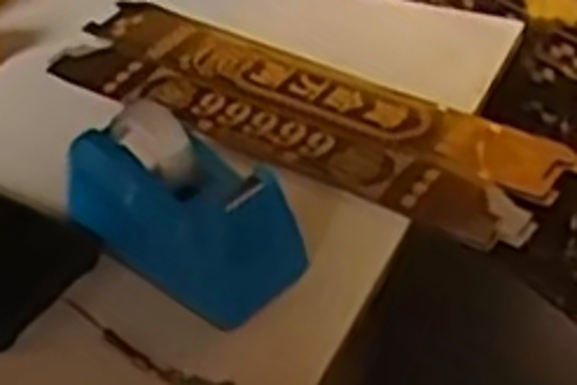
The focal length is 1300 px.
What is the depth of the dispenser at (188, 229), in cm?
58.0
